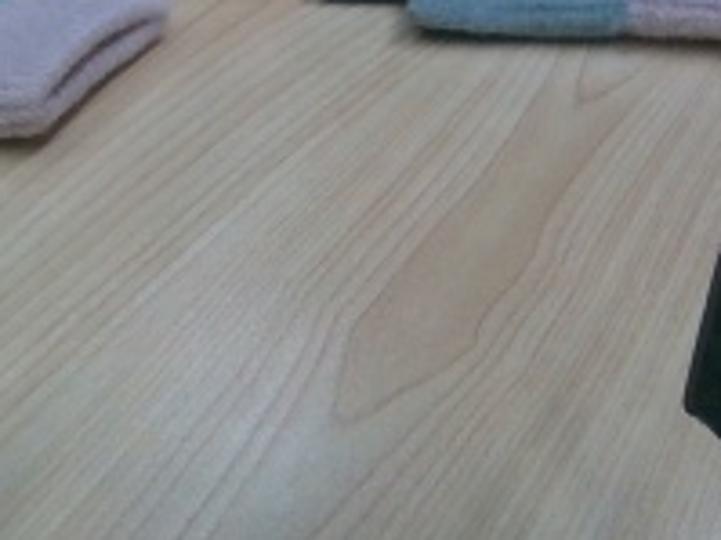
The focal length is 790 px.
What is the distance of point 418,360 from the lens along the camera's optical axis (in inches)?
6.39

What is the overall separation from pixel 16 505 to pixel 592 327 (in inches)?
4.63

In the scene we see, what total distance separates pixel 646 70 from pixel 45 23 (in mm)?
180

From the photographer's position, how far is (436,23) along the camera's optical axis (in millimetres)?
251

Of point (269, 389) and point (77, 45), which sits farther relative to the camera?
point (77, 45)

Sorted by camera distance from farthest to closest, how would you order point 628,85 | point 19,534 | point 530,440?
point 628,85, point 530,440, point 19,534

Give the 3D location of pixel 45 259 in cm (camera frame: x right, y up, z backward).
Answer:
(-7.5, 0.2, -17.8)

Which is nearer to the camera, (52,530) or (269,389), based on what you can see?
(52,530)

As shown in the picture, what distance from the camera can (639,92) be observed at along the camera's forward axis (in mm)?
235

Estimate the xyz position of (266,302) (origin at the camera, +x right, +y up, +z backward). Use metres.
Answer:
(-0.021, -0.007, -0.171)

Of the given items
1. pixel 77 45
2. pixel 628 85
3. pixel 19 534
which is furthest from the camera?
pixel 628 85

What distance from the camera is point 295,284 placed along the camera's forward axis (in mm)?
176

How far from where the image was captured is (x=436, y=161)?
0.209m

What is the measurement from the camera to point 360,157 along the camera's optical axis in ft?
0.686

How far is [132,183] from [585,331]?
11.4 cm

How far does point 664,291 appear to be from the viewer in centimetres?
17.9

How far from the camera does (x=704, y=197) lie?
0.202 metres

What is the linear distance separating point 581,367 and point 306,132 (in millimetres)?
98

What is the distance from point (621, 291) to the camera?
17.9 centimetres

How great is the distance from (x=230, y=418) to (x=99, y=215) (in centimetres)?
7.0

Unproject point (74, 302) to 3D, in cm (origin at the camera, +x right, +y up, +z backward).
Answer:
(-6.4, -0.7, -16.8)

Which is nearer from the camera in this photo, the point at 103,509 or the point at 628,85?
the point at 103,509

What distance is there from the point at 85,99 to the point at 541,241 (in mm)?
137
